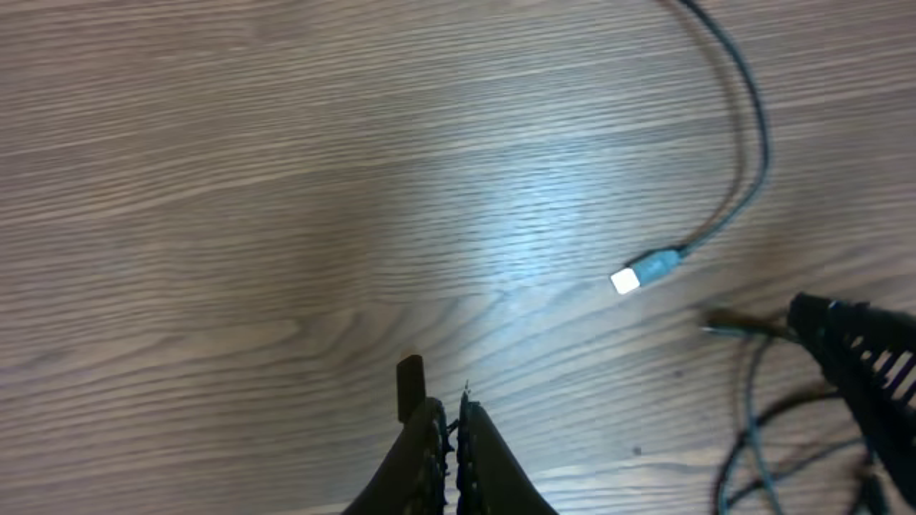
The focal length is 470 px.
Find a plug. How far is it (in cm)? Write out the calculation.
Location: (660, 262)
Edges: (614, 285), (679, 253)
Span in the image = √((679 - 614)² + (285 - 253)²) = 72 px
Real span ≈ 4.6 cm
Distance = focal length × real span / span in the image = 470 × 4.6 / 72 = 30.0 cm
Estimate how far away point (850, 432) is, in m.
0.304
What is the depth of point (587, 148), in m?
0.292
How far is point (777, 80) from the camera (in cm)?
29.2
